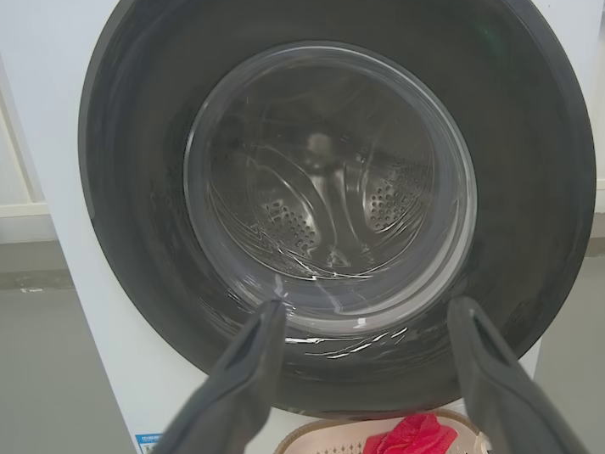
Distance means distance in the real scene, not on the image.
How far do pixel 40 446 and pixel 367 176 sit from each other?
2.245 ft

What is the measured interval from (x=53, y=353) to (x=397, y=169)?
0.845 meters

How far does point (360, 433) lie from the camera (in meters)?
0.547

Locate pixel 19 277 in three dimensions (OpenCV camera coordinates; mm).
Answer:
(-750, 140, 1199)

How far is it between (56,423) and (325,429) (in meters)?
0.498

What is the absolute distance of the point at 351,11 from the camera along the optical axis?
0.379 metres

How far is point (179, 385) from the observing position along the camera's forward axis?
556 millimetres

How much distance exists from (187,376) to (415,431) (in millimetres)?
314

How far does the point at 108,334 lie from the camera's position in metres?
0.532

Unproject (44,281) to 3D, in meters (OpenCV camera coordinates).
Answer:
(-0.687, 0.150, 1.199)

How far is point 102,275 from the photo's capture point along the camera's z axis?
1.644 feet

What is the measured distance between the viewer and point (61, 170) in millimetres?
464

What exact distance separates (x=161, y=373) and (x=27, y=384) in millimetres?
454

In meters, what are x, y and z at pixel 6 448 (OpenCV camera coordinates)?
(-0.479, 0.358, 0.689)

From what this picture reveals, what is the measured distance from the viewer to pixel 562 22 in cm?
37.6

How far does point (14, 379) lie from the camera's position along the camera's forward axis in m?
0.846

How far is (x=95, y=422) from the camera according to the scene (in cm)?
73.7
